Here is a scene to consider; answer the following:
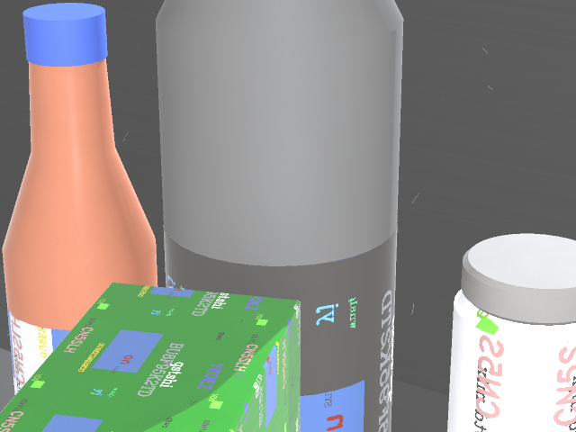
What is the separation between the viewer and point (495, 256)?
50.4 centimetres

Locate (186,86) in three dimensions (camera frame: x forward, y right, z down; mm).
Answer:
(437, -34, -44)

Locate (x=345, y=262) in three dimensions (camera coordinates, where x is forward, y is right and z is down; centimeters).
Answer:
(45.3, 2.0, 1.6)

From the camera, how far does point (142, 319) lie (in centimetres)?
39.9

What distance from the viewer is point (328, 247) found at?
1.469ft

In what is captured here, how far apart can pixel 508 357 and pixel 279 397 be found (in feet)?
0.41

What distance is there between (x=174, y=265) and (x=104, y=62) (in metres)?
0.08

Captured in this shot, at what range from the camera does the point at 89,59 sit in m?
0.47

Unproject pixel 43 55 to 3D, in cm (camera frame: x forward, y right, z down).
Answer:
(46.8, -8.9, -5.8)

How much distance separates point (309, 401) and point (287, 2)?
145 millimetres

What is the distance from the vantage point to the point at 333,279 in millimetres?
453

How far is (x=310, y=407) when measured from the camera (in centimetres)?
46.9

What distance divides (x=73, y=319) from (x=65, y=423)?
0.494 ft

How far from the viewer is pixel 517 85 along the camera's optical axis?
852mm

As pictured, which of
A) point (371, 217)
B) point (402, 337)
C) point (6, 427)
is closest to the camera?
point (6, 427)

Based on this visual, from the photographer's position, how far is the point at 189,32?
43.0 centimetres

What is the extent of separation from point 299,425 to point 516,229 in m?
0.49

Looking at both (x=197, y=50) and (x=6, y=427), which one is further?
(x=197, y=50)

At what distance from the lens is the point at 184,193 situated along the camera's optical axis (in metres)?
0.45

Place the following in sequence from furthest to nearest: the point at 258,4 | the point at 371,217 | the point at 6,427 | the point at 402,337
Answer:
the point at 402,337 → the point at 371,217 → the point at 258,4 → the point at 6,427

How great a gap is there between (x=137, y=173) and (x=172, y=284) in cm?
59.3

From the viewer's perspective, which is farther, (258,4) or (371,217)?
(371,217)

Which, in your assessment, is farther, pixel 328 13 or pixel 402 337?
pixel 402 337
